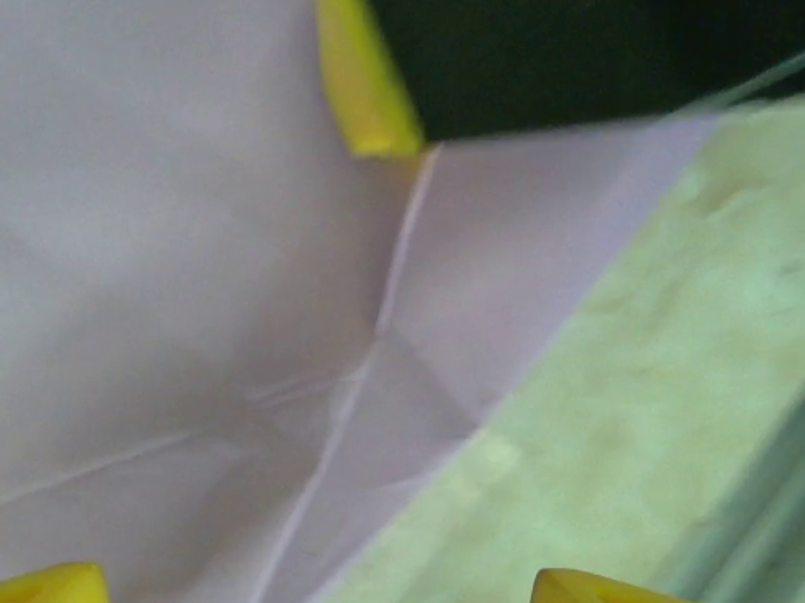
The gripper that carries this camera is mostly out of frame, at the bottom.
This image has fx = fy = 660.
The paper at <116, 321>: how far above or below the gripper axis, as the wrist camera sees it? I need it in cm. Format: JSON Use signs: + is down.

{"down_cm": -1.0}

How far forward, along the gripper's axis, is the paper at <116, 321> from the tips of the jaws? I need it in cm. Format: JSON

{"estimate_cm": 7.9}

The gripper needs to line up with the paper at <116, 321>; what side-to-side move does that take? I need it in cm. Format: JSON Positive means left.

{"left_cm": 5.0}

